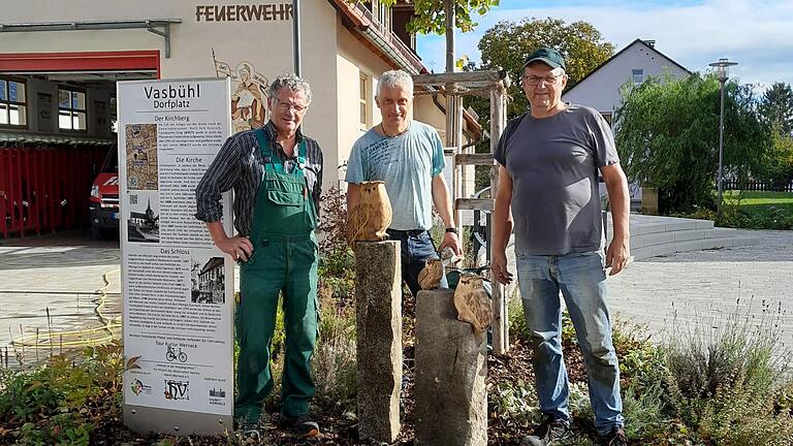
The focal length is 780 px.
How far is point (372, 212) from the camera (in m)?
3.93
